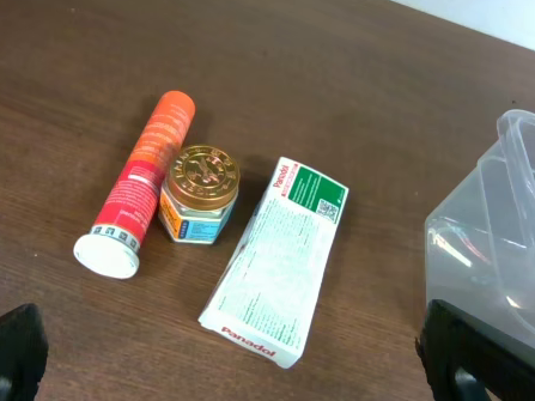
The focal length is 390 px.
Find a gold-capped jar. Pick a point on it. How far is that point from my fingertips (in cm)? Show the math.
Where the fingertips would meet: at (234, 324), depth: about 9.5 cm
Gold-capped jar: at (200, 190), depth: about 20.4 cm
Ahead = object depth - fingertip depth = 20.4 - 9.5 = 10.9 cm
Right of the fingertips: about -1.9 cm
Down from the fingertips: about -3.1 cm
Straight-line distance = sqrt(ahead^2 + right^2 + down^2) = sqrt(10.9^2 + (-1.9)^2 + (-3.1)^2) = 11.5 cm
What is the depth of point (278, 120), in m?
0.33
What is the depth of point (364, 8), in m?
0.51
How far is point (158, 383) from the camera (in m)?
0.19
